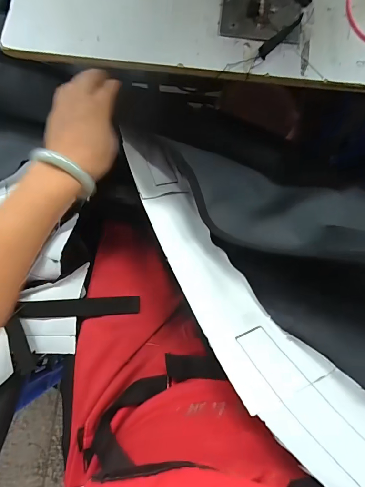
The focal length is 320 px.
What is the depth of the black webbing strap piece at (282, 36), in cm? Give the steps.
Endpoints: (258, 57), (302, 13)
Real span ≈ 7.3 cm
Span in pixels = sqrt((302 - 258)^2 + (57 - 13)^2) = 62 px
Depth = focal length * real span / span in pixels = 320 * 7.3 / 62 = 37.7 cm
